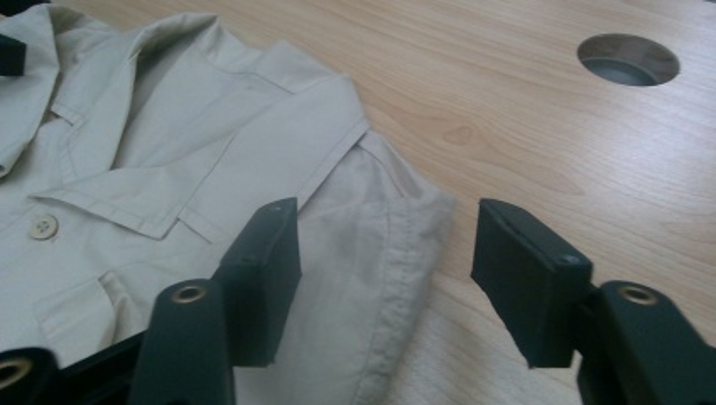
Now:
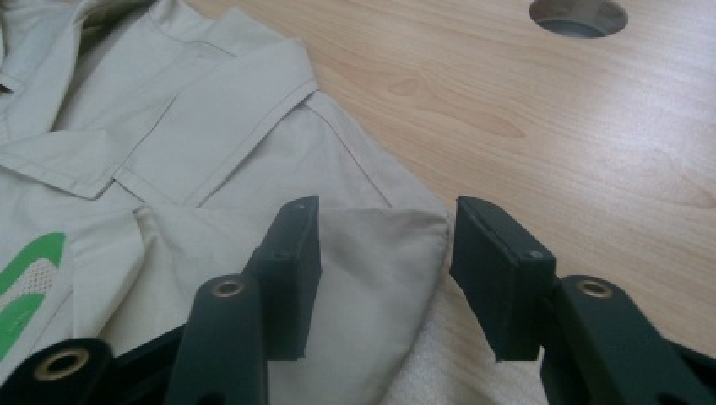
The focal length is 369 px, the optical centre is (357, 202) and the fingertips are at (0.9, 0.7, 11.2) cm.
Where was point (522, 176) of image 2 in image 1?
[584, 238]
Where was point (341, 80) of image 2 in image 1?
[394, 125]
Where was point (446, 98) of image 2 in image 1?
[501, 149]
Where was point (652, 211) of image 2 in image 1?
out of view
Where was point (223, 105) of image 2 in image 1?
[282, 146]
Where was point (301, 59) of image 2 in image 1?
[351, 98]
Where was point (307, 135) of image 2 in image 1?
[364, 177]
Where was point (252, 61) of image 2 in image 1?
[308, 100]
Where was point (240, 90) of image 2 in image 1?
[297, 131]
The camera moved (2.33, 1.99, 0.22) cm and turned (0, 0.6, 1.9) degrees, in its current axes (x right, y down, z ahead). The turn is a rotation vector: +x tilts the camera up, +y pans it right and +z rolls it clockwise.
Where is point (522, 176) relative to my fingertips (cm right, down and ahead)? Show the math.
In image 1: (584, 238)
Lens distortion: small
Corrected for the turn = (584, 238) rotated by (0, -0.6, -1.9) degrees = (580, 230)
Disparity in x = 580 - 522 = 58 px
Pixels from centre = 580 - 357 = 223 px
Depth = (focal length * move right - pixels from centre * move ahead) / disparity = (369 * 2.33 - 223 * 0.22) / 58 = (859.77 - 49.06) / 58 = 810.71 / 58 = 14.0 cm
Right of the camera = (x - centre x) * depth / focal length = (522 - 357) * 14.0 / 369 = 6.3 cm
Down from the camera = (y - centre y) * depth / focal length = (176 - 202) * 14.0 / 369 = -1.0 cm
Offset = (right, down, depth) - fingertips = (6.3, -1.0, 14.0) - (0.9, 0.7, 11.2) = (5.4, -1.7, 2.8) cm
Would closing now pinch that exact spot? no
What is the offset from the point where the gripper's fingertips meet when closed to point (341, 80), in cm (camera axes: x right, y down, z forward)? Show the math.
In image 1: (394, 125)
Lens distortion: small
Corrected for the turn = (394, 125) rotated by (0, -0.6, -1.9) degrees = (388, 124)
Disparity in x = 388 - 341 = 47 px
Pixels from centre = 388 - 357 = 31 px
Depth = (focal length * move right - pixels from centre * move ahead) / disparity = (369 * 2.33 - 31 * 0.22) / 47 = (859.77 - 6.82) / 47 = 852.95 / 47 = 18.1 cm
Right of the camera = (x - centre x) * depth / focal length = (341 - 357) * 18.1 / 369 = -0.8 cm
Down from the camera = (y - centre y) * depth / focal length = (80 - 202) * 18.1 / 369 = -6.0 cm
Offset = (right, down, depth) - fingertips = (-0.8, -6.0, 18.1) - (0.9, 0.7, 11.2) = (-1.7, -6.7, 6.9) cm
Would closing now pinch that exact spot? no
